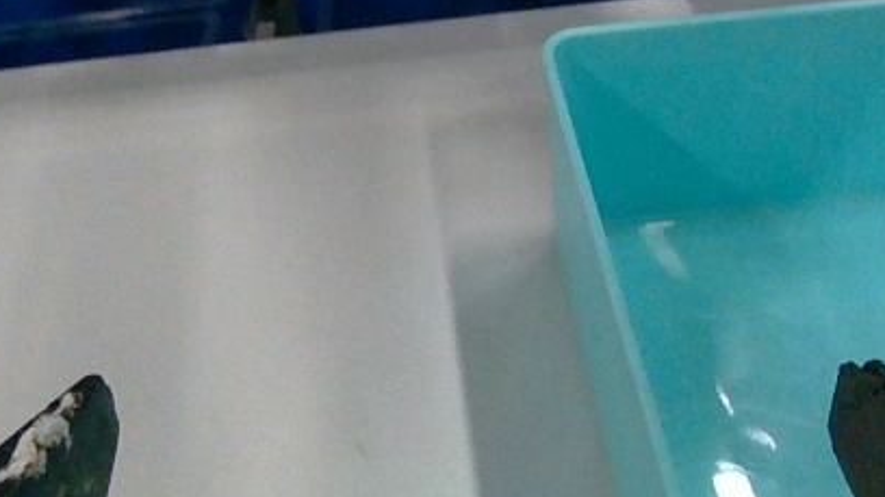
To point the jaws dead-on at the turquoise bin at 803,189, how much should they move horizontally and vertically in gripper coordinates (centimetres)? right by 16.4 centimetres / down by 11.7 centimetres
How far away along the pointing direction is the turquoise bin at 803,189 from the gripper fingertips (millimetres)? about 251 millimetres
